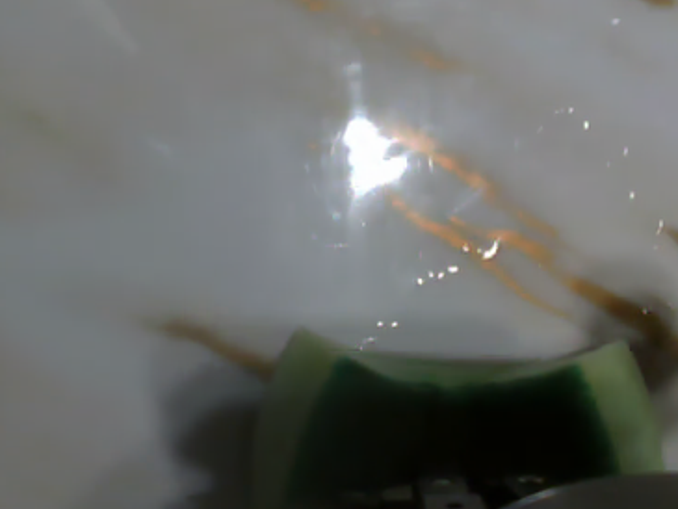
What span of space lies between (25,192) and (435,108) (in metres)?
0.113

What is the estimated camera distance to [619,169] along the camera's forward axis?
23.0 centimetres

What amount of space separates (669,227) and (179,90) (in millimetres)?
138

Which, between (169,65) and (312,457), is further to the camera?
(169,65)

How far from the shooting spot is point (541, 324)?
230 mm

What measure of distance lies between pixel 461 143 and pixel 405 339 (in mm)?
55

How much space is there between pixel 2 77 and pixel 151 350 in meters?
0.084

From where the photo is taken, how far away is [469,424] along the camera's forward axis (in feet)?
0.582

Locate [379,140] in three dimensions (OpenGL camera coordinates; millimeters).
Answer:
(11, 31, -228)

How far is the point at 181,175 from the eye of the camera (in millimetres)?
227

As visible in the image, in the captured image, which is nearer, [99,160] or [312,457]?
[312,457]

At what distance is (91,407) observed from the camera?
0.226 m

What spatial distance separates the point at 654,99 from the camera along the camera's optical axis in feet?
0.757

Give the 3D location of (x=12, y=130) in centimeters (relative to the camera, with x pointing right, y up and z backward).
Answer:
(-8.8, 3.3, -22.5)

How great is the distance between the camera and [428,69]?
22.9 centimetres

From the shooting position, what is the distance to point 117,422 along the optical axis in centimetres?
22.6

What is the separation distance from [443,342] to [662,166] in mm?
76

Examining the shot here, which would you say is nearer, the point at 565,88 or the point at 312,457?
the point at 312,457

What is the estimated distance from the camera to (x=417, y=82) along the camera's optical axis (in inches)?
9.01

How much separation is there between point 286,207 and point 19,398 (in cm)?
8.9

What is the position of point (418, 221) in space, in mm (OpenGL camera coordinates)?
(22, 9, -229)
